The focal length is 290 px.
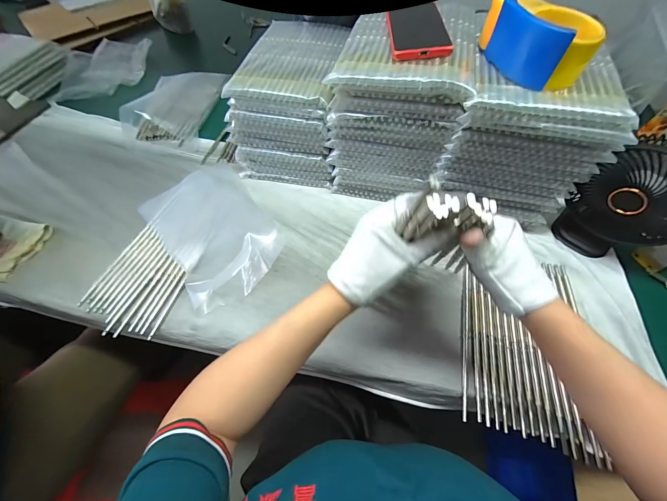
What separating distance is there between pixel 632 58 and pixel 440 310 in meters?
0.538

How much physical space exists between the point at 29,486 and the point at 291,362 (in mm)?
577

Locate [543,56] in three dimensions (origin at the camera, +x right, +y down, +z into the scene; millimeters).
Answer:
(237, -219, 326)

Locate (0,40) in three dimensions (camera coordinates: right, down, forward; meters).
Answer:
(-0.866, -0.544, 0.751)

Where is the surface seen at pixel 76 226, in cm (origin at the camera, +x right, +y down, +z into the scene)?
(-44.2, -4.2, 49.8)

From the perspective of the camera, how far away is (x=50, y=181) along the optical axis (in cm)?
55.5

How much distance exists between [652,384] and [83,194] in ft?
2.620

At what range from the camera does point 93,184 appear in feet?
1.788

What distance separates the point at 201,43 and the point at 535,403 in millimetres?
1328

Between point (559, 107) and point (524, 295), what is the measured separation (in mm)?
234

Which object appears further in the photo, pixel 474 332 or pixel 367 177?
pixel 367 177

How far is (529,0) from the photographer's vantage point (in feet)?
1.126

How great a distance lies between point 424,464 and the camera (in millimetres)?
232

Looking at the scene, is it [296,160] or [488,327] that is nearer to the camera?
[488,327]

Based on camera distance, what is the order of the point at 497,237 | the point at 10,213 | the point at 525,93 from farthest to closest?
1. the point at 10,213
2. the point at 525,93
3. the point at 497,237

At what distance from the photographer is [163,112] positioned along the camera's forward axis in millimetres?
643

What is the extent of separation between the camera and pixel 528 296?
247 millimetres

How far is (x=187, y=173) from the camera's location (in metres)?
0.588

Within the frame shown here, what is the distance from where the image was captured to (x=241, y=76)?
47.5 centimetres

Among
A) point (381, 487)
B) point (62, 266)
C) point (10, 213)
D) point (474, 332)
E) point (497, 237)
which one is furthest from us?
point (10, 213)

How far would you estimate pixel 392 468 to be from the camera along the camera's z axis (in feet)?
0.756

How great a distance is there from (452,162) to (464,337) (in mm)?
255
